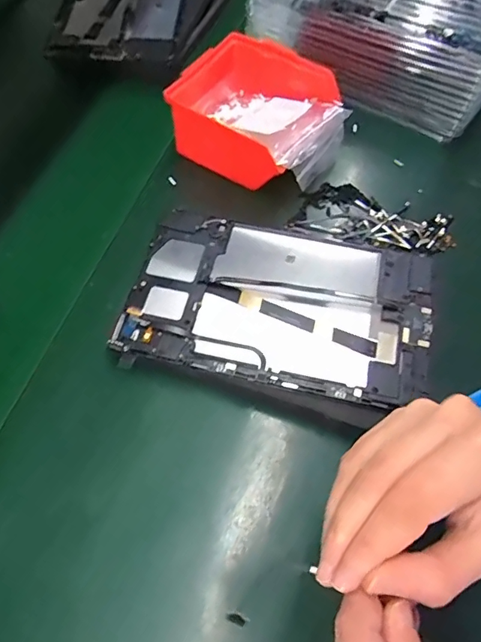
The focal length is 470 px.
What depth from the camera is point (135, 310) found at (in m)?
0.38

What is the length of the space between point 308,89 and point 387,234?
172 millimetres

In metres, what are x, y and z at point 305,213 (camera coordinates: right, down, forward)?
(0.063, -0.102, 0.469)

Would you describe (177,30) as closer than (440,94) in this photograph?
No

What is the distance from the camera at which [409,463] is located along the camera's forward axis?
0.18 metres

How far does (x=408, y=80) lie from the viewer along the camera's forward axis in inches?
19.67

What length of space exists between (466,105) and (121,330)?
0.40 m

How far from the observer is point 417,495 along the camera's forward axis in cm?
17.4

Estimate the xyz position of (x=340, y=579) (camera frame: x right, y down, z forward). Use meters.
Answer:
(0.039, 0.102, 0.177)

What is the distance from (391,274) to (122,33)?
1.413 ft

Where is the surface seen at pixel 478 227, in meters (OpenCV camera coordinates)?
(0.230, -0.088, 0.465)

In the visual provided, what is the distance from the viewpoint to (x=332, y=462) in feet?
1.14

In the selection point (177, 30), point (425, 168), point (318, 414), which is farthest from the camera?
point (177, 30)

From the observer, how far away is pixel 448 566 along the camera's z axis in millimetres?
173

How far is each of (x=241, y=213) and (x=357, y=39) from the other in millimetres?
213

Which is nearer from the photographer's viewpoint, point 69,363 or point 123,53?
point 69,363

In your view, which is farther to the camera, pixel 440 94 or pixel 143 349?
pixel 440 94

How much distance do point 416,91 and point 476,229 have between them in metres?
0.16

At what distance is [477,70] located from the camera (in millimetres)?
465

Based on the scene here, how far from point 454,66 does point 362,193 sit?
0.14 meters

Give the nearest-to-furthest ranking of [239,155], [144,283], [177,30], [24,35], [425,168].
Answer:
[144,283] < [239,155] < [425,168] < [177,30] < [24,35]

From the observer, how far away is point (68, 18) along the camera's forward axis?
588 mm

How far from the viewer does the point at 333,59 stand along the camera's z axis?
53.1cm
